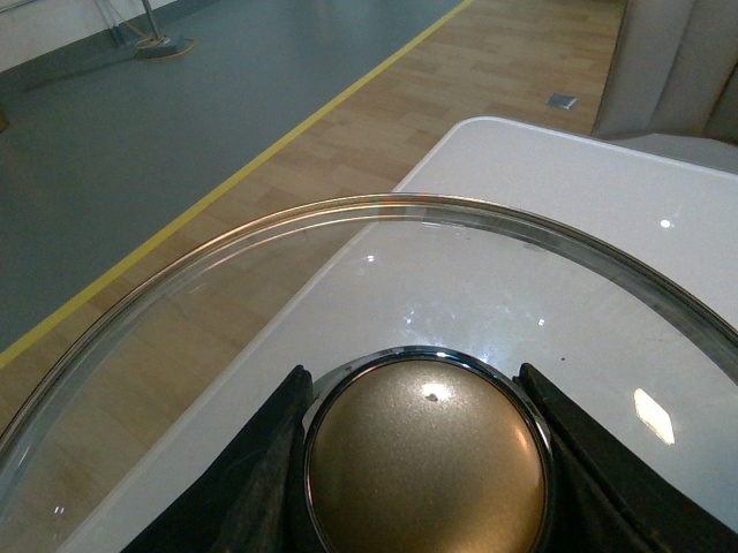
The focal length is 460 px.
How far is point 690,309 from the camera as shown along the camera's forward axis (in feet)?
0.507

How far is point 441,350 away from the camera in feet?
0.286

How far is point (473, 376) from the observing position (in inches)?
3.28

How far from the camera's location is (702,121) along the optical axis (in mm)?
1038

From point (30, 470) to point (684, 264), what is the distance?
49.3 cm

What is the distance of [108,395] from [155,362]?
1.9 cm

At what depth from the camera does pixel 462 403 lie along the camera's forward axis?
0.080 m

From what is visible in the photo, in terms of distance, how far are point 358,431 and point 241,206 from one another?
5.960 ft

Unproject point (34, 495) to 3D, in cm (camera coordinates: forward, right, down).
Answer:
(13.2, -9.7, 6.2)

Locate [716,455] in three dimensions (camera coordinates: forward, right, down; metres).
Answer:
(0.136, 0.104, 0.051)

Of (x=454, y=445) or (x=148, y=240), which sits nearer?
(x=454, y=445)

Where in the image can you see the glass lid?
(346,288)

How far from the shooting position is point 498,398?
0.265 feet

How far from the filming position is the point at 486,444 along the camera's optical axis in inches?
3.01

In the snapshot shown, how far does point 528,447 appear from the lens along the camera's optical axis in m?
0.076

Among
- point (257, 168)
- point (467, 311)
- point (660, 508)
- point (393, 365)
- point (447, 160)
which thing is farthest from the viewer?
point (257, 168)

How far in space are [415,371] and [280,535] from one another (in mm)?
35

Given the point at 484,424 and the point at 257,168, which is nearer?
the point at 484,424
